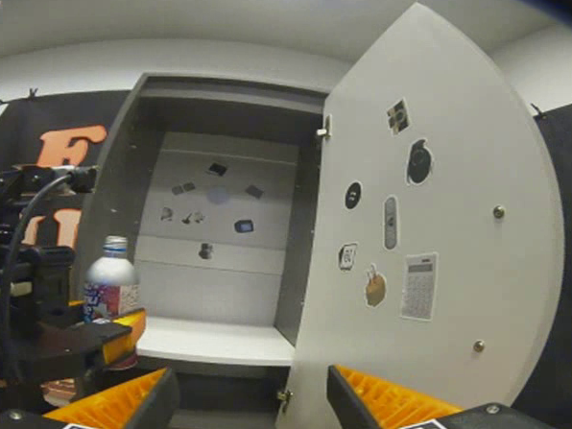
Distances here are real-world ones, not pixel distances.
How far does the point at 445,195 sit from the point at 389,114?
159mm

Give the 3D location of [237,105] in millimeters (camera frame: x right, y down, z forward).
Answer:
(-100, -281, 636)

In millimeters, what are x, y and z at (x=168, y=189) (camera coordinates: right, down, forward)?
(-331, -88, 819)

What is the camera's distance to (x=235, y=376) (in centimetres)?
75.3

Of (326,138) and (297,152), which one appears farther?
(297,152)

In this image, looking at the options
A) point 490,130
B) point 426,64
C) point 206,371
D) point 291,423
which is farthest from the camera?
point 206,371

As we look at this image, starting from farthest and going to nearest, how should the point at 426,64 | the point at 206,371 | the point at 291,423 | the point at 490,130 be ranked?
1. the point at 206,371
2. the point at 291,423
3. the point at 426,64
4. the point at 490,130

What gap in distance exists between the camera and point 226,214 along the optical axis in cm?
83.7

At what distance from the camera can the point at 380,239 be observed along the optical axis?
302 mm

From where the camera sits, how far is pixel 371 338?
0.872 ft

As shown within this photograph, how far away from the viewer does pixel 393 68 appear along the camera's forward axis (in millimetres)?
318

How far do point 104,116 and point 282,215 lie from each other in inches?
30.91

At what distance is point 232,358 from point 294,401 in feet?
0.451

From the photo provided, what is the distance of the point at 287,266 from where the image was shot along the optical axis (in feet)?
2.542

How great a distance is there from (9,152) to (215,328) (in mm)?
1080

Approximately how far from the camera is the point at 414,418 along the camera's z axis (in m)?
0.077

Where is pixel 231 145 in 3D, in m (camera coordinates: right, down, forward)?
(-0.158, -0.240, 0.888)

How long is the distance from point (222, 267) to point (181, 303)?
0.523ft

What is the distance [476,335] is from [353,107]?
39.7cm

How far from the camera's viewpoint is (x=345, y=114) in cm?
47.1

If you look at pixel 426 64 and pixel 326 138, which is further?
pixel 326 138

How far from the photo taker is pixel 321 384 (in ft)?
1.126

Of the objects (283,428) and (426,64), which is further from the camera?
(283,428)
